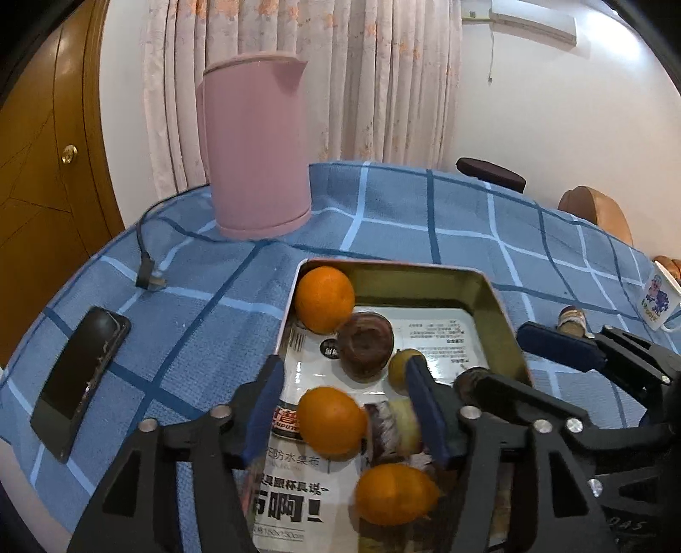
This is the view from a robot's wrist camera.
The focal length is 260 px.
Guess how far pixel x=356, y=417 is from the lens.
11.9 centimeters
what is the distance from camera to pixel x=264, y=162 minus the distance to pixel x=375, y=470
15.5 centimeters
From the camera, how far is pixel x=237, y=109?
20.7 centimeters
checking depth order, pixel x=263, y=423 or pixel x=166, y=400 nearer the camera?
pixel x=263, y=423
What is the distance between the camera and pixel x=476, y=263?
28.8 centimeters
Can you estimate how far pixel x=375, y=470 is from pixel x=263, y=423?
5.9 centimeters
